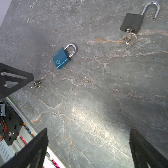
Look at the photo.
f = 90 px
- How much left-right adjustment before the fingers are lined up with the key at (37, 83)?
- 136 mm left
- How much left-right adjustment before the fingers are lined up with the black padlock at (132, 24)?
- 82 mm right
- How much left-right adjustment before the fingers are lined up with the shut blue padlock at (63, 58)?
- 53 mm left
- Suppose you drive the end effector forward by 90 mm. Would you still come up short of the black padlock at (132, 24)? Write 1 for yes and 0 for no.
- 1
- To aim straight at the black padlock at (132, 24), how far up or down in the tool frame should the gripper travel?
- 97 mm up
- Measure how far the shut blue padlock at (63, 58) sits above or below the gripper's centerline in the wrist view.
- 33 mm up
